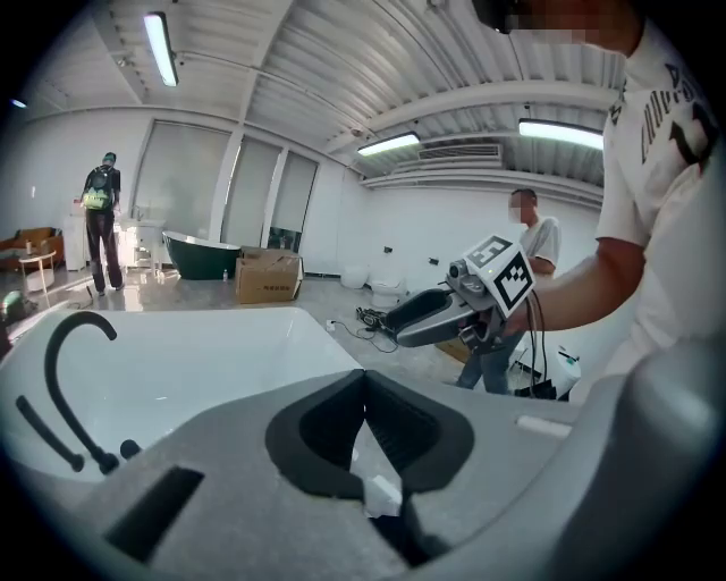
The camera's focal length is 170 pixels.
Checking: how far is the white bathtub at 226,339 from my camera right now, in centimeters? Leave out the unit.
73.9

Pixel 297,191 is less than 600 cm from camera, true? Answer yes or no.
yes

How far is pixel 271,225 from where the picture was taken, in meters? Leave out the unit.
3.245

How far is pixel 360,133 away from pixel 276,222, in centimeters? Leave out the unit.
239.9

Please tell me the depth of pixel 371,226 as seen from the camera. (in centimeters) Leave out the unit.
426.6

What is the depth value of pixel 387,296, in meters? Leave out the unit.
3.291

